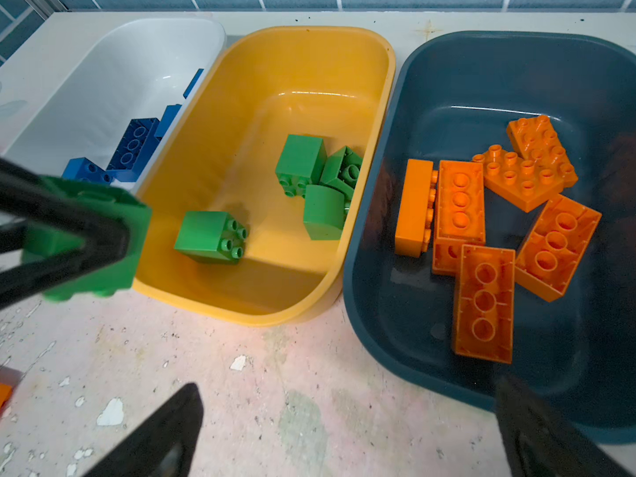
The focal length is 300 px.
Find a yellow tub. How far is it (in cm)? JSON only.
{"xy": [304, 81], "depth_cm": 31.2}
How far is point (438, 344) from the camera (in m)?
0.20
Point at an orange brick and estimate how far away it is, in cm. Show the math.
Position in the image: (554, 246)
Opposite edges: (532, 291), (575, 202)
Apparent size = √((575 - 532)² + (291 - 202)²) = 99 px
True size ≈ 6.8 cm
Distance = focal length × true size / apparent size = 300 × 6.8 / 99 = 20.6 cm
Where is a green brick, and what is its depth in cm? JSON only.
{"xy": [304, 152], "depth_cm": 24.9}
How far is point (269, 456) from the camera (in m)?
0.19
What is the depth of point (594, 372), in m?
0.18
